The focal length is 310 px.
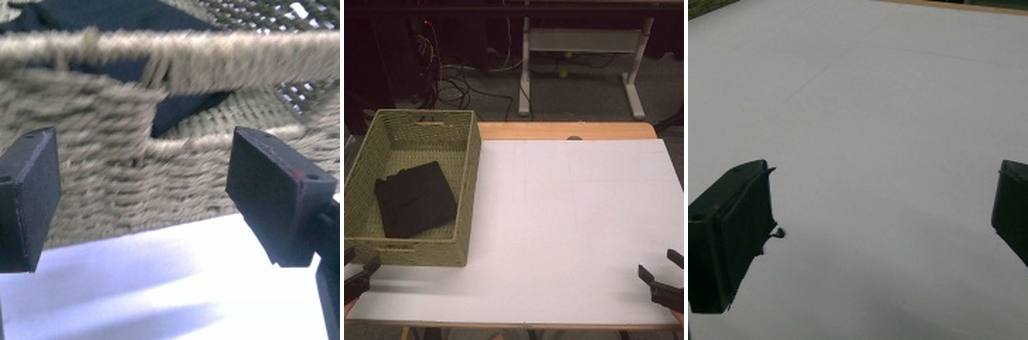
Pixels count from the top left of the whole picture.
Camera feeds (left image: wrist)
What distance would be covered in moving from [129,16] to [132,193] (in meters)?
0.197

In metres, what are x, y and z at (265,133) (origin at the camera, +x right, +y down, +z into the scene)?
(0.032, -0.012, 0.109)

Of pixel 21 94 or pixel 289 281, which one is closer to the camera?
pixel 21 94

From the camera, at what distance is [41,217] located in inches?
3.30

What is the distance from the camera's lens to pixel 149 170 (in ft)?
0.451

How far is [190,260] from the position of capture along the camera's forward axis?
177mm

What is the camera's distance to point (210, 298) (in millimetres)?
166

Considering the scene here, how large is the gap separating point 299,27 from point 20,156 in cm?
25.2

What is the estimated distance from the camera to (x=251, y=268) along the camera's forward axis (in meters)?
0.183

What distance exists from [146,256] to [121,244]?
0.016 metres

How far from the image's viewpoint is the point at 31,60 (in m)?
0.079

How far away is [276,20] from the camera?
0.909 feet

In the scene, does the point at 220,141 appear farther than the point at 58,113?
Yes

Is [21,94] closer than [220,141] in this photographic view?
Yes

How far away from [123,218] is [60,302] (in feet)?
0.170

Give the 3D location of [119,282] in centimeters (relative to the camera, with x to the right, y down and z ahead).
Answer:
(-2.7, 5.9, 15.9)

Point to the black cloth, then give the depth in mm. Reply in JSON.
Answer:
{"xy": [183, 106], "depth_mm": 216}

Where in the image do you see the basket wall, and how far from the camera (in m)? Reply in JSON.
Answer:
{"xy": [41, 106], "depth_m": 0.092}

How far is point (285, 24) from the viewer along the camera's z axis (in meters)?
0.269
